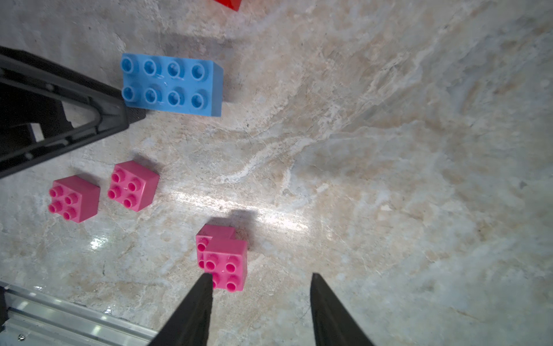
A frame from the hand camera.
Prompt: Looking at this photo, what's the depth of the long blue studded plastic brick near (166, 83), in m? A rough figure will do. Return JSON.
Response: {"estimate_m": 0.13}

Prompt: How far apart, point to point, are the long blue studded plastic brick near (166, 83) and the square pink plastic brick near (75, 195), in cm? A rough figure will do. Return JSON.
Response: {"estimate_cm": 15}

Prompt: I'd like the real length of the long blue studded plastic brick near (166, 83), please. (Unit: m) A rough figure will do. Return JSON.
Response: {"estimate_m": 0.07}

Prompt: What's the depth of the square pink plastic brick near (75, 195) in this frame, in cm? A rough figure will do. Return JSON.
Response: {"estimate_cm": 18}

